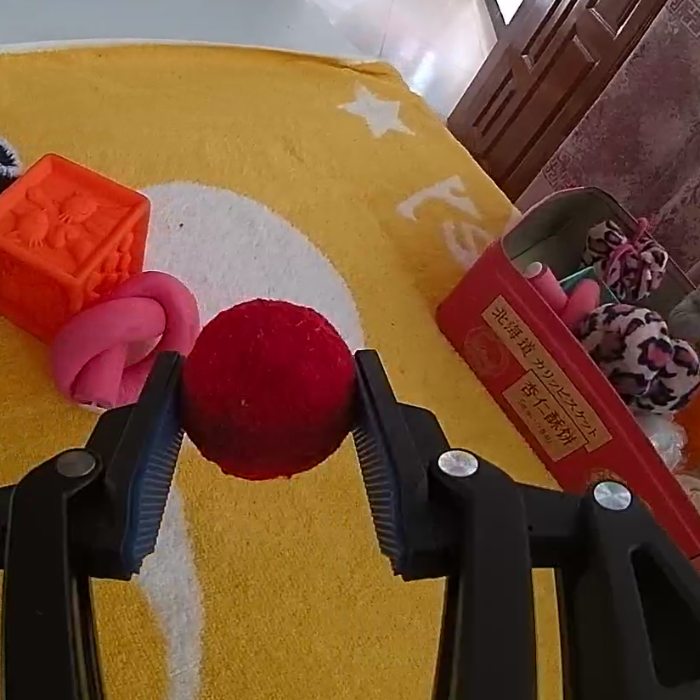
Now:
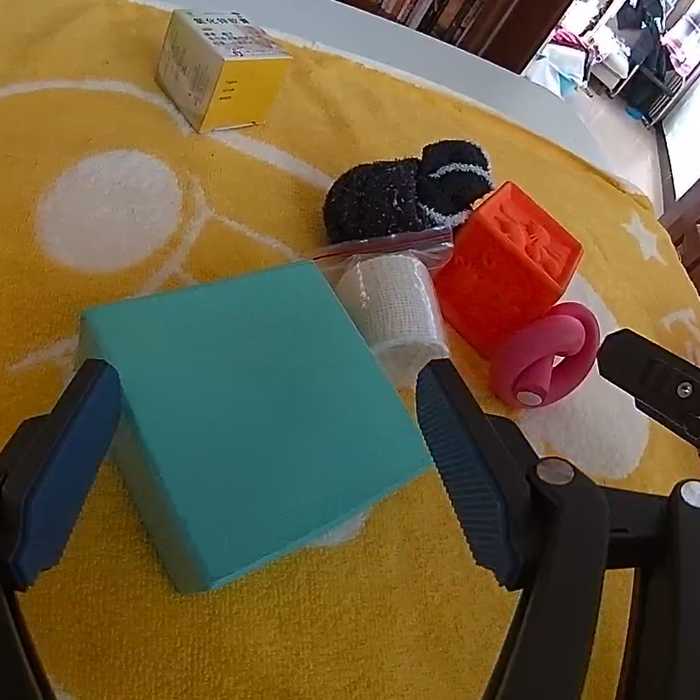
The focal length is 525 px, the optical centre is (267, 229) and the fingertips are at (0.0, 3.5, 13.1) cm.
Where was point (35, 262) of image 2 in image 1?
out of view
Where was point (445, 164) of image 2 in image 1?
out of view
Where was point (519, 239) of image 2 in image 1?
[36, 230]
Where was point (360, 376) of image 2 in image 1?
out of view
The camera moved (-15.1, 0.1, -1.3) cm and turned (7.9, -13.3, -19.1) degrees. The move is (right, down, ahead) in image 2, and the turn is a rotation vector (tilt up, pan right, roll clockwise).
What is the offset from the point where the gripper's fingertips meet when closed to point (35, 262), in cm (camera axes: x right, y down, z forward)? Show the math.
In image 1: out of view, so can't triangulate
Depth by eye ≈ 17.4 cm
Right of the camera ≈ -8.3 cm
Down from the camera ≈ 1.2 cm
From the fingertips = (right, down, depth) - fingertips = (-8.3, 1.2, 17.4) - (0.0, 3.5, 13.1) = (-8.3, -2.3, 4.3) cm
Between the fingers? no
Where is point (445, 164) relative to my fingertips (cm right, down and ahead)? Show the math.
In image 1: out of view, so can't triangulate
Depth by eye ≈ 22.2 cm
Right of the camera ≈ 7.9 cm
Down from the camera ≈ -2.9 cm
From the fingertips = (right, down, depth) - fingertips = (7.9, -2.9, 22.2) - (0.0, 3.5, 13.1) = (7.9, -6.4, 9.1) cm
Between the fingers? no
